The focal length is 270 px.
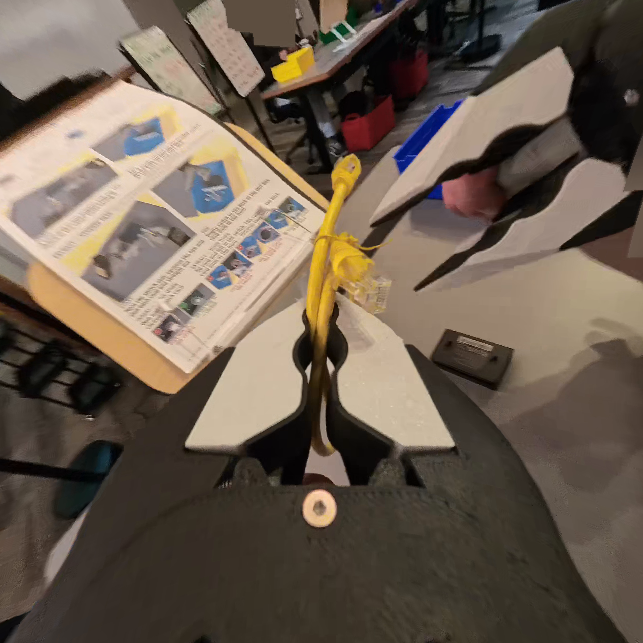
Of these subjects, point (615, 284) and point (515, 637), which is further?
point (615, 284)

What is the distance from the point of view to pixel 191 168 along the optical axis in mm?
361

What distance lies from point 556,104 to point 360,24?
3.346m

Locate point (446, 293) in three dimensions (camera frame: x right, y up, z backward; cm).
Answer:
(20.7, 4.7, -44.8)

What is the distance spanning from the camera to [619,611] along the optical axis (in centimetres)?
21.6

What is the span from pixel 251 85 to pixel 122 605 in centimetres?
183.6

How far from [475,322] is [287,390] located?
1.313 ft

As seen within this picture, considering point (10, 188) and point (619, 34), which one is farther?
point (10, 188)

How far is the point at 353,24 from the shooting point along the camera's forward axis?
2353 mm

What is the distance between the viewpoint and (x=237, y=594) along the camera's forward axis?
4.0cm

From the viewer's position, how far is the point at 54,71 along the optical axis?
283.6cm

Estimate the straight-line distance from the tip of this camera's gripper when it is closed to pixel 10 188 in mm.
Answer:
469

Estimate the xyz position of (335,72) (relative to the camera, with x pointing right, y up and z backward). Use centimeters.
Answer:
(10.5, 183.3, -198.8)

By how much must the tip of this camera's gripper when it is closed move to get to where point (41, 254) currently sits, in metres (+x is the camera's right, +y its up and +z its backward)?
(-0.316, 0.065, -0.162)

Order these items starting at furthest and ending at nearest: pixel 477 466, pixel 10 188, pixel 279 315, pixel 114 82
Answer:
pixel 114 82 → pixel 10 188 → pixel 279 315 → pixel 477 466

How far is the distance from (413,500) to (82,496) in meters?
2.012

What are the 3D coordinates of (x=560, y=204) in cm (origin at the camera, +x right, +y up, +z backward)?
(10.5, 5.2, -11.9)

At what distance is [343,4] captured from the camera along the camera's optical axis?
2.003 metres

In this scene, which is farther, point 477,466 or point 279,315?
point 279,315

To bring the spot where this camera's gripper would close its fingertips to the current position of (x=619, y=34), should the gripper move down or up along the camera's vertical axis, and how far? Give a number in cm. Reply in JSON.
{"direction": "up", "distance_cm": 10.7}

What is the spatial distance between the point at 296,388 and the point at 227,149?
1.363 ft

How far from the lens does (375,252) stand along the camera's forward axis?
0.571 m

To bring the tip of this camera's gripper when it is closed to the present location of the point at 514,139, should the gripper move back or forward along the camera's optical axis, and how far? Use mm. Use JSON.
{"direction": "back", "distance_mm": 19}

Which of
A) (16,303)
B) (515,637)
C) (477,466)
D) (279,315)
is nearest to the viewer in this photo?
(515,637)

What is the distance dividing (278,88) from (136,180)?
2.484m

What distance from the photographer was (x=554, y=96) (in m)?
0.115

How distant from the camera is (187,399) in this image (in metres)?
0.075
